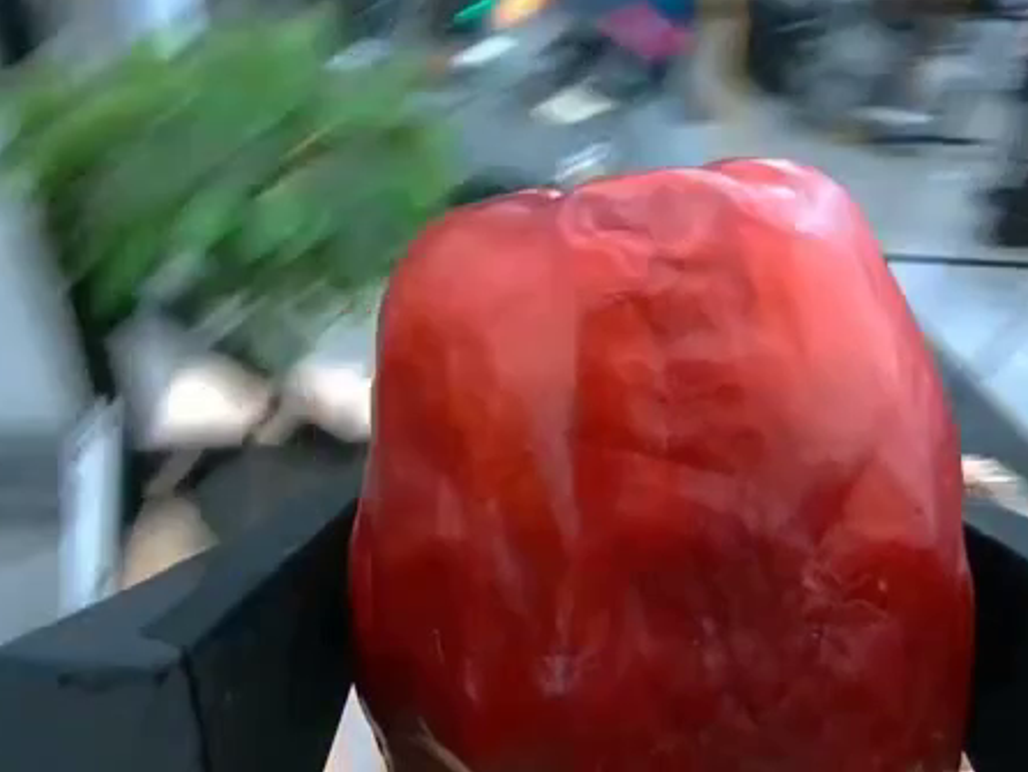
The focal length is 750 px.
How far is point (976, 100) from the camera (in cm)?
415.5
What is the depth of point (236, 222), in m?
0.34
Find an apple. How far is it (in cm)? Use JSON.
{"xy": [664, 475], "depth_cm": 6.9}
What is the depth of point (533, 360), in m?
0.07
